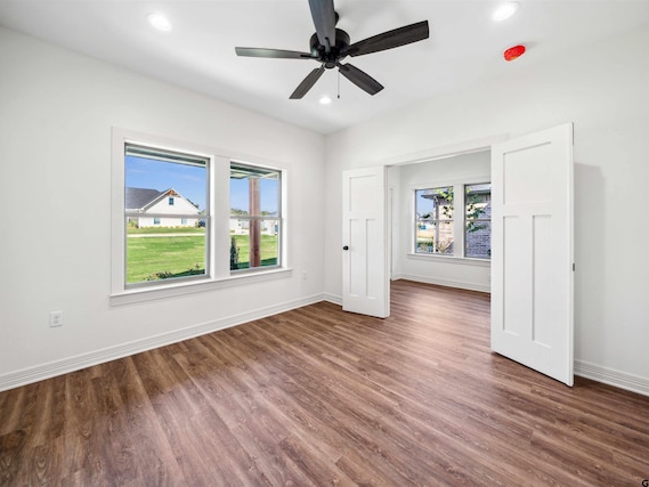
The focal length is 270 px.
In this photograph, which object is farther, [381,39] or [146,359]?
[146,359]

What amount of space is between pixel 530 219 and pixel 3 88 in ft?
14.4

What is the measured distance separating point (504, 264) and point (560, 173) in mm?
869

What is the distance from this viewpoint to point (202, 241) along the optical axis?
3.26 m

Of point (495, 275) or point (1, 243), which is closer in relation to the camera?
point (1, 243)

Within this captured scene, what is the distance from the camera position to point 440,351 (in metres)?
2.70

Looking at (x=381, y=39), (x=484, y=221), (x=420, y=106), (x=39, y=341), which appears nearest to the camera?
(x=381, y=39)

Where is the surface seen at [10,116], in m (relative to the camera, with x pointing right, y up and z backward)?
(-2.44, 0.98, -1.98)

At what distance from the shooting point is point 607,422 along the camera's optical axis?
5.80 feet

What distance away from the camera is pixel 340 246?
170 inches

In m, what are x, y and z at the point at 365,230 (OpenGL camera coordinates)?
(0.57, 0.17, -3.77)

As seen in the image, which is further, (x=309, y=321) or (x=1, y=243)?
(x=309, y=321)

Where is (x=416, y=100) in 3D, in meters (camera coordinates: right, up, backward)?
(1.13, 1.76, -3.35)

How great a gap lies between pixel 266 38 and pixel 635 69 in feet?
9.45

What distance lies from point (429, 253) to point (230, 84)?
5176 mm

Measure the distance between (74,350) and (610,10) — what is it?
16.2ft

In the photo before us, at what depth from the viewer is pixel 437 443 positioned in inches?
61.5

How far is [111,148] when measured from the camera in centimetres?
242

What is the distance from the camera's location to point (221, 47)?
2255mm

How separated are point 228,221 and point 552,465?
11.0 ft

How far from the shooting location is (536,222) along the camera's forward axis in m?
2.35

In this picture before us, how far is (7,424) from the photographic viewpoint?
1609 mm

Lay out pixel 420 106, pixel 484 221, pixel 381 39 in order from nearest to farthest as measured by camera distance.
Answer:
pixel 381 39, pixel 420 106, pixel 484 221
